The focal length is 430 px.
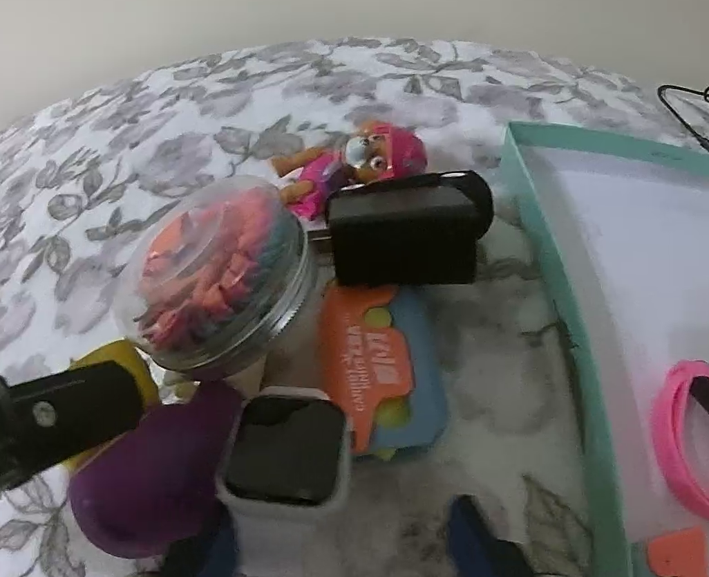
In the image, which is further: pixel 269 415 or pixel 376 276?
pixel 376 276

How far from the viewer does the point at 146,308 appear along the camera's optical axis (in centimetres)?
12.2

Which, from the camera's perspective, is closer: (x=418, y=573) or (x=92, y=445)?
(x=92, y=445)

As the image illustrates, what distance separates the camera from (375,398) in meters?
0.13

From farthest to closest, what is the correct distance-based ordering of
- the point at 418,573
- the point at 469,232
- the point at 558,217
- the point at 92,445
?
the point at 558,217 > the point at 469,232 > the point at 418,573 > the point at 92,445

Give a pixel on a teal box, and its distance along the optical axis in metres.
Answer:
[543,248], 0.168 metres

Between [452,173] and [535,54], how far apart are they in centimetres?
27.0

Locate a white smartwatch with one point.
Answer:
[287, 448]

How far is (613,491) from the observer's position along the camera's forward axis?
0.10 m

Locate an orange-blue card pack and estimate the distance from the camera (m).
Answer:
[384,372], 0.138 m

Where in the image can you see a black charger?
(405, 234)

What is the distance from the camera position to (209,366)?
120mm

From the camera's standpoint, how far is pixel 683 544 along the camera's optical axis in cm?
8.8

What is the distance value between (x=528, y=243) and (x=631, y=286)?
0.06m

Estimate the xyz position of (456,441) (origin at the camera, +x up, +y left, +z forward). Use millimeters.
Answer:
(-53, -37, 141)

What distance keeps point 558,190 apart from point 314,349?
0.509ft

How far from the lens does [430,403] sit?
0.13 m

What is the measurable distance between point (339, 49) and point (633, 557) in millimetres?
414

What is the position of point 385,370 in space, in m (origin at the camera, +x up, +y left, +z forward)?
(-0.027, -0.010, 0.138)

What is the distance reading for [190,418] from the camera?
114 mm

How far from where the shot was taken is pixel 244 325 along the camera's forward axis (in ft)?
0.39
